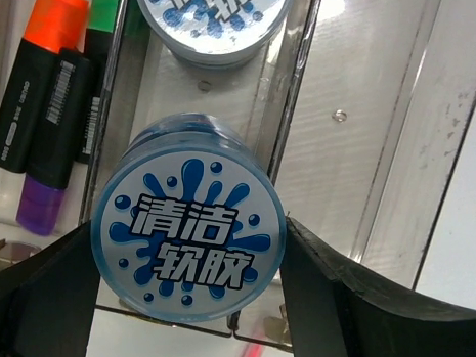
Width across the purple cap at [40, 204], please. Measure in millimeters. Around 22 mm.
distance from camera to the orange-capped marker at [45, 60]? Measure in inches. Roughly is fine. Around 8 in.
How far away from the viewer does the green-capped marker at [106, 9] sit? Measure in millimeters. Around 206 mm.
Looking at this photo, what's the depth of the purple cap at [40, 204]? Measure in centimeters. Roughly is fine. Around 22 cm.
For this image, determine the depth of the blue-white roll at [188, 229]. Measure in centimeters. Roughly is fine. Around 13 cm.
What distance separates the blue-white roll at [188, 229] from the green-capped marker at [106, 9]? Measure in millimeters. Around 136 mm.
